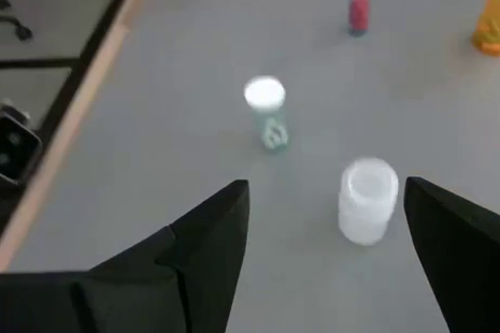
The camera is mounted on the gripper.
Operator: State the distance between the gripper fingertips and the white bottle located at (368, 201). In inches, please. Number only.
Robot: 3.1
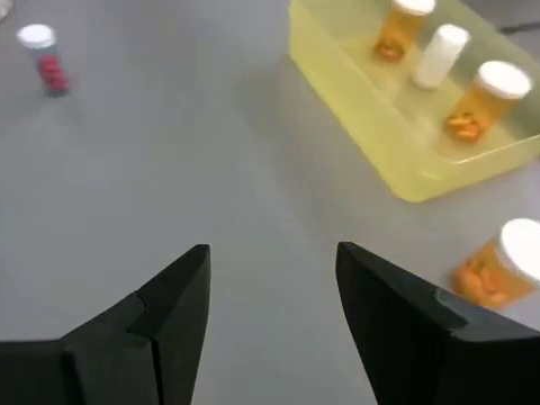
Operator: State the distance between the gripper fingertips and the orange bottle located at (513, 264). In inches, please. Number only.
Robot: 7.6
